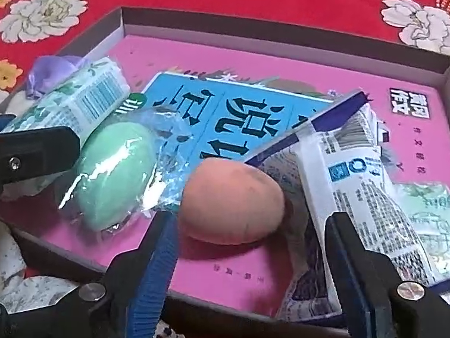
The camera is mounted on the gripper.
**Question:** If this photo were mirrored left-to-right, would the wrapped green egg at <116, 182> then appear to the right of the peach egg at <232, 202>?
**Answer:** yes

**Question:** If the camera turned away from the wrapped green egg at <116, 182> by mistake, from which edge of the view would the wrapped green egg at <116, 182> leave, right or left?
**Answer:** left

